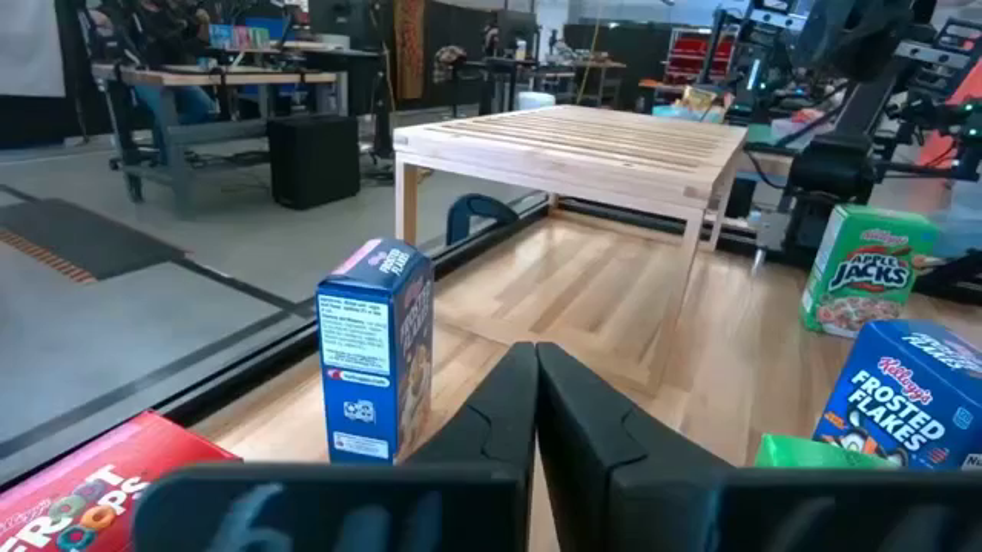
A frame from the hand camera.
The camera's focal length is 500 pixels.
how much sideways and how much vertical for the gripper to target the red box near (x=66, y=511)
Left 11.1 centimetres; down 3.6 centimetres.
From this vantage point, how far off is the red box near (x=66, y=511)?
11.6 centimetres.
